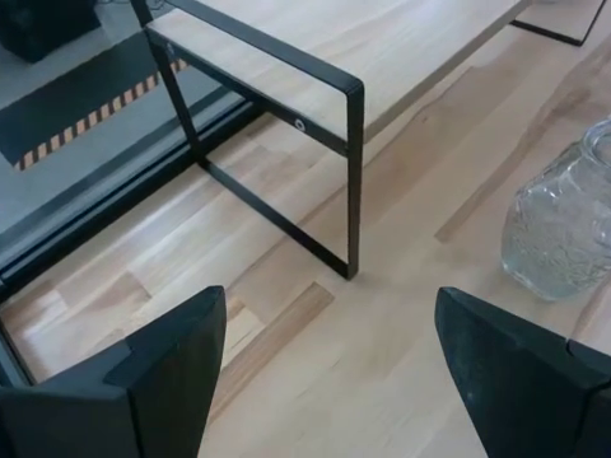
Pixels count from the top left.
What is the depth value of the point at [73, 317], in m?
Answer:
About 0.331m from the camera.
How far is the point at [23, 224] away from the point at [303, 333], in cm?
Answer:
Just about 159.7cm.
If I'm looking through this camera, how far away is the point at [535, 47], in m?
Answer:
Its depth is about 0.475m.
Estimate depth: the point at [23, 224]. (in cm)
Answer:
150.3cm, roughly.
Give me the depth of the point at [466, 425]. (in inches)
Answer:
About 10.3in from the camera.
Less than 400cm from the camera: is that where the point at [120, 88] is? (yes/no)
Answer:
Yes.
